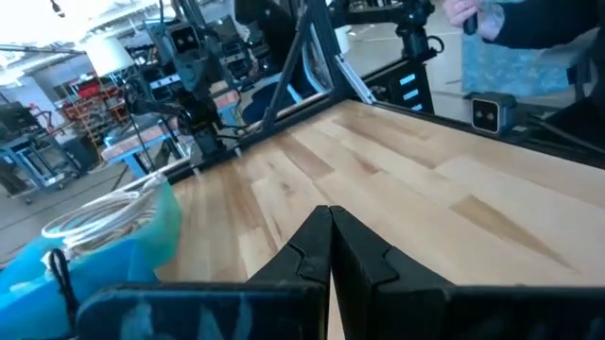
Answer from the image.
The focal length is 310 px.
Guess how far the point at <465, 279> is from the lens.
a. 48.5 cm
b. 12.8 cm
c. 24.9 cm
c
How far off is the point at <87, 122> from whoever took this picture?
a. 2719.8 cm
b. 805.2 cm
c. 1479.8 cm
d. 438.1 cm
d
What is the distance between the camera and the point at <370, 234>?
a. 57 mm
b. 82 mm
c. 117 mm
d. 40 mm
b
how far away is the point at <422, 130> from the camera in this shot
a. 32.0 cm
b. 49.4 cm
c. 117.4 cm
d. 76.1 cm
b
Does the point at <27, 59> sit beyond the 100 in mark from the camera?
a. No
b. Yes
b
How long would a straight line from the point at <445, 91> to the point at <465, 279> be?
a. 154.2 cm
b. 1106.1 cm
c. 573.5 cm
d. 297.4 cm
d
